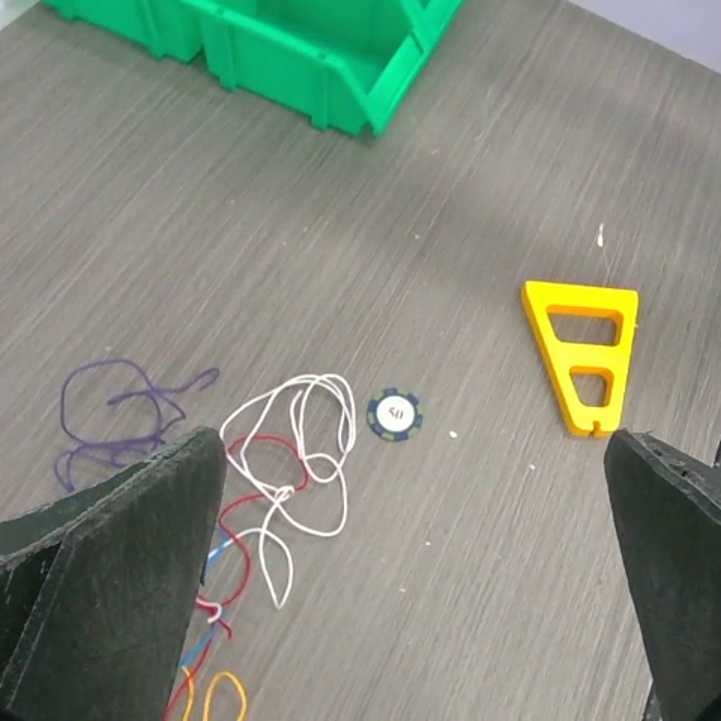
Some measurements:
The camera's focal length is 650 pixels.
**What direction, left or right, puts the gripper in line with the poker chip?**
left

**Which way should I jog the tool to line it up with the yellow triangle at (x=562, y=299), left or right?**
right

**From the fingertips, how far forward (along the gripper axis) is the yellow triangle? Report lengths in mm. No need to be exact.**
roughly 294 millimetres

